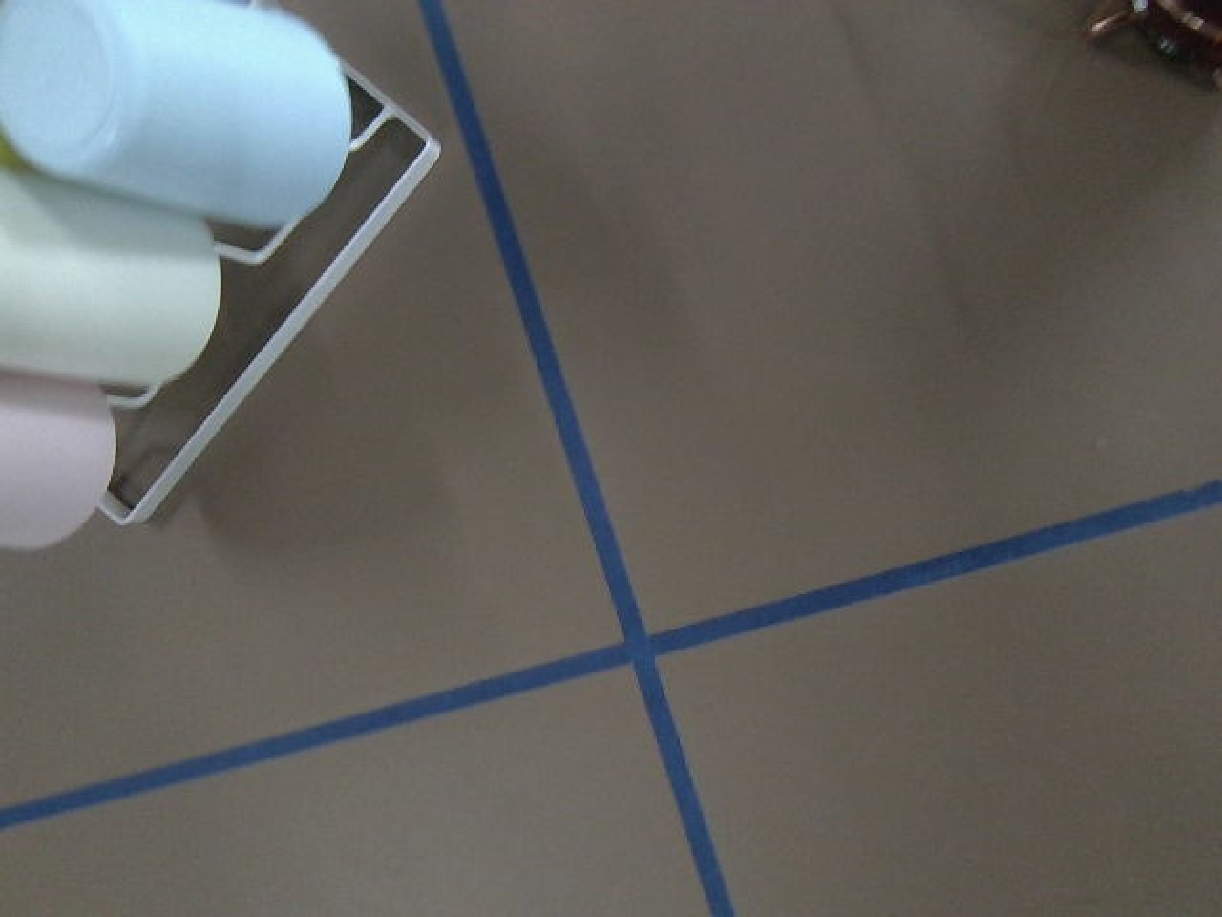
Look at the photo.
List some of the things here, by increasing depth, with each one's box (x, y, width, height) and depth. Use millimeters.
- pale pink cup: [0, 373, 116, 177]; 297 mm
- white wire rack: [99, 63, 340, 462]; 409 mm

